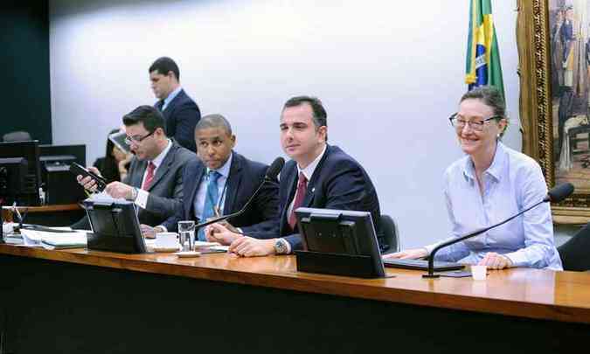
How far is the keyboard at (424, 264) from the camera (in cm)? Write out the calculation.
Opposite edges: (383, 260), (463, 268)
Real size ≈ 26.3 cm
Size in the image = sqrt((463 - 383)^2 + (268 - 260)^2) = 80 px
Focal length ≈ 900 px
Depth = focal length * real size / size in the image = 900 * 26.3 / 80 = 295.9 cm
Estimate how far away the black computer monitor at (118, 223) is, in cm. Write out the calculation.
Opposite edges: (87, 244), (145, 244)
Real size ≈ 24.1 cm
Size in the image = 145 - 87 = 58 px
Depth = focal length * real size / size in the image = 900 * 24.1 / 58 = 374.0 cm
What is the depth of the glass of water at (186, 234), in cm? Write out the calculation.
Opposite edges: (186, 220), (186, 251)
Real size ≈ 12.4 cm
Size in the image = 251 - 220 = 31 px
Depth = focal length * real size / size in the image = 900 * 12.4 / 31 = 360.0 cm
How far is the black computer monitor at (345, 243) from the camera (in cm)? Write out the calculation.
Opposite edges: (295, 252), (381, 252)
Real size ≈ 26.6 cm
Size in the image = 381 - 295 = 86 px
Depth = focal length * real size / size in the image = 900 * 26.6 / 86 = 278.4 cm
